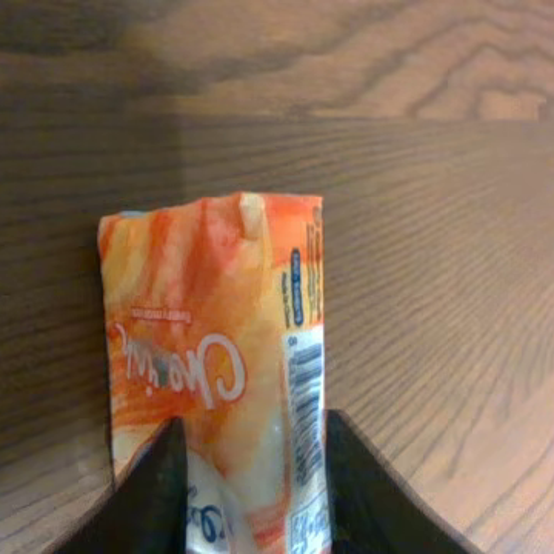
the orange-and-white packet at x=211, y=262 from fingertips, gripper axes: left: 0.01 m, up: 0.04 m, forward: 0.01 m
